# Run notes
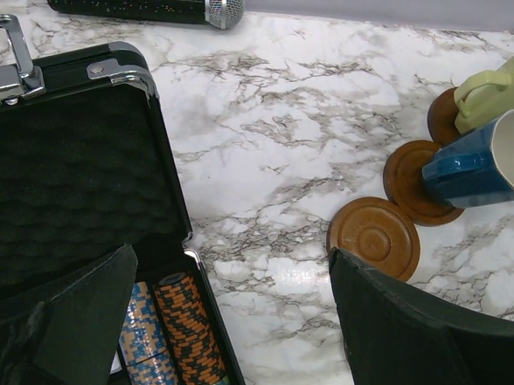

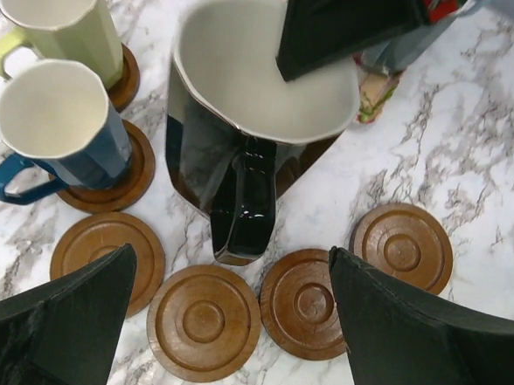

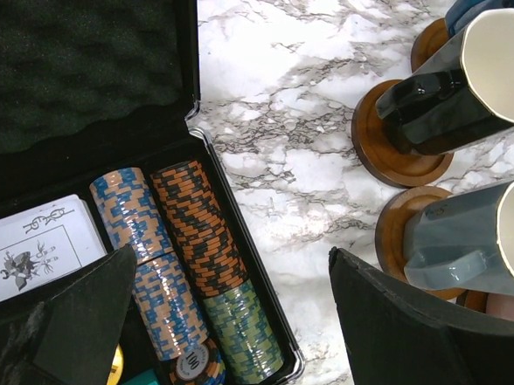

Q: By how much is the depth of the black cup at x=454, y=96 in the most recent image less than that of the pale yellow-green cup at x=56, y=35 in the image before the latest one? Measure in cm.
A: 4.4 cm
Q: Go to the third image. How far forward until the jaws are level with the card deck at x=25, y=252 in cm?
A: ~4.9 cm
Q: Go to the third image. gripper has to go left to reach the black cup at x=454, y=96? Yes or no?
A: No
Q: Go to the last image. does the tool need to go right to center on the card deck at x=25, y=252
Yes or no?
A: No
